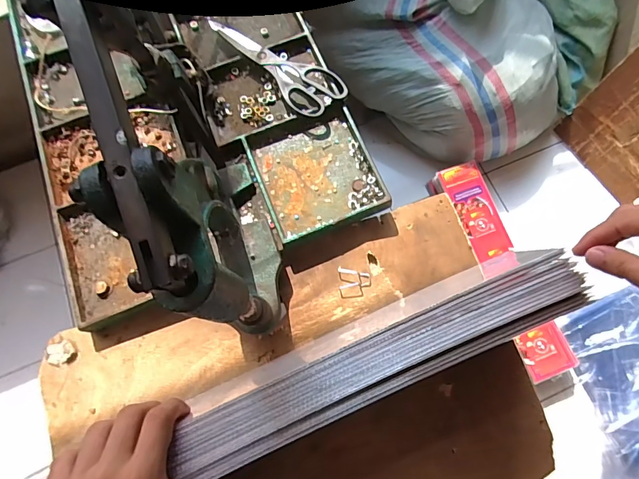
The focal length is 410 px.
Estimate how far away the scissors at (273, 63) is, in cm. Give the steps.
Opposite edges: (210, 28), (347, 89)
Real size across the view ~ 18.4 cm
Size in the image = sqrt((347 - 210)**2 + (89 - 28)**2) = 150 px
Depth = focal length * real size / size in the image = 410 * 18.4 / 150 = 50.3 cm
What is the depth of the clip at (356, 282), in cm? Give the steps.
Opposite edges: (338, 277), (372, 277)
Real size across the view ~ 3.7 cm
Size in the image = 372 - 338 = 34 px
Depth = focal length * real size / size in the image = 410 * 3.7 / 34 = 44.6 cm
